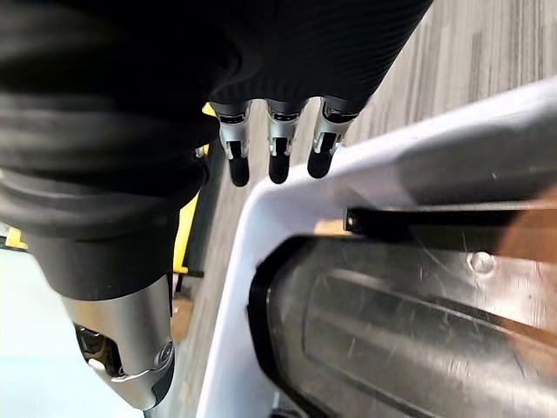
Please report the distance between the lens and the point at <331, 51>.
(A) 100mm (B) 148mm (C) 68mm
(C)
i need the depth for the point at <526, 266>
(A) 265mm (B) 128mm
(B)
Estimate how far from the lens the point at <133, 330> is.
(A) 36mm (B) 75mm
(B)
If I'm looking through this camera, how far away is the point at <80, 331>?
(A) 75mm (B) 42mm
(A)
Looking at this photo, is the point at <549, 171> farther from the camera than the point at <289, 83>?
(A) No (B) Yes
(B)
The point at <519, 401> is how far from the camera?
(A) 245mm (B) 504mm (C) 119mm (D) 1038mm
(C)
